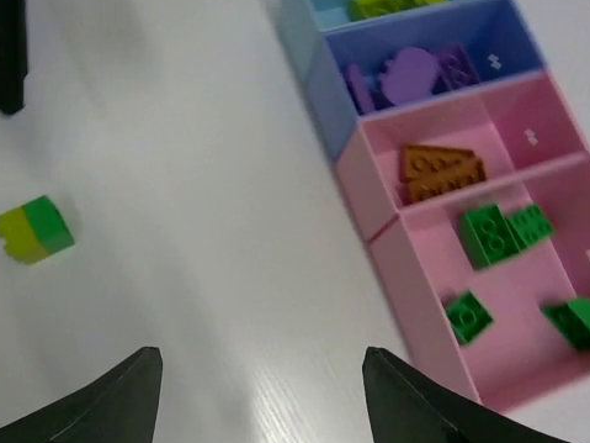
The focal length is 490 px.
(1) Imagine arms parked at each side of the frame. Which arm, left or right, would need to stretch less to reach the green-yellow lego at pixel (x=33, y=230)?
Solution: left
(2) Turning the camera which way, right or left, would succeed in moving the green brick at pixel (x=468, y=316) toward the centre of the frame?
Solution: right
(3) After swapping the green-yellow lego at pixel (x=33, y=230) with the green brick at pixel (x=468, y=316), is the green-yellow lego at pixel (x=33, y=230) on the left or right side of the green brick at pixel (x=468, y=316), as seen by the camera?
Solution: right
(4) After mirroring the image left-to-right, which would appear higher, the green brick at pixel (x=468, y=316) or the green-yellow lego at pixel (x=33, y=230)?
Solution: the green-yellow lego
